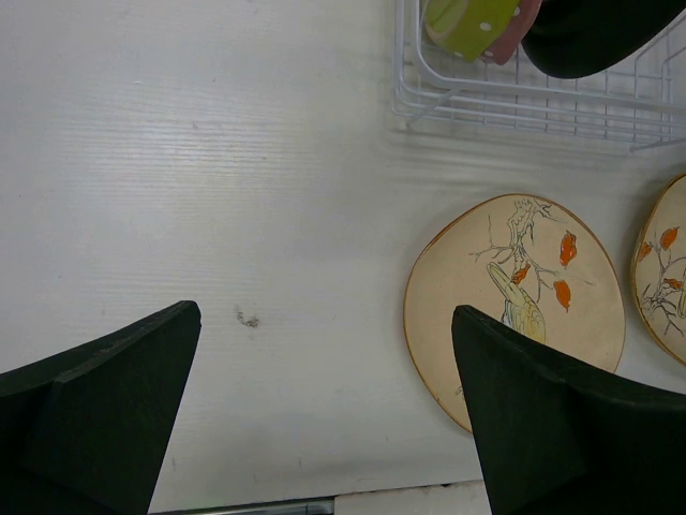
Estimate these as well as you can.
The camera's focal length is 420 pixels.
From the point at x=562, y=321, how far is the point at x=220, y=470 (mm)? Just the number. 312
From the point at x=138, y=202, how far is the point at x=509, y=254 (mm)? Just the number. 306
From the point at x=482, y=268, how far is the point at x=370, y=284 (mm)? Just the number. 98
